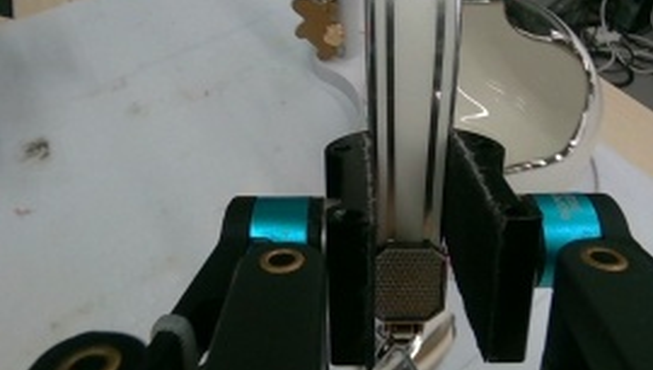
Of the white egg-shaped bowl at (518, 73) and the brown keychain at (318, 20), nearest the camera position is the white egg-shaped bowl.
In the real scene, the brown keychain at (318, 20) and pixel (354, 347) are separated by 33.5 centimetres, point to point.
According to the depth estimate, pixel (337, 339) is 8.3 centimetres from the camera.
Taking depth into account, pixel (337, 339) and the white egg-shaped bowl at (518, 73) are 27.2 centimetres apart.
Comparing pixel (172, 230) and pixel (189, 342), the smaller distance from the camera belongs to pixel (189, 342).
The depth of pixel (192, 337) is 6.8 centimetres.
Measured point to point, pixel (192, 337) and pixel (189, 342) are 0.2 centimetres apart.
